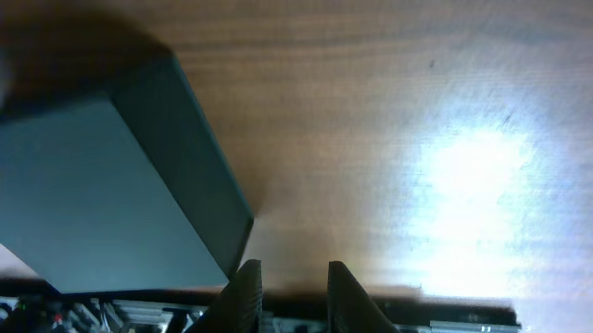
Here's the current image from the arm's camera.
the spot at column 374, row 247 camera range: 0.33 meters.
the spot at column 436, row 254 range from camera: 0.32 meters.
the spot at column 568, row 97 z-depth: 0.21 meters.
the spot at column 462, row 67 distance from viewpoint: 0.21 meters.
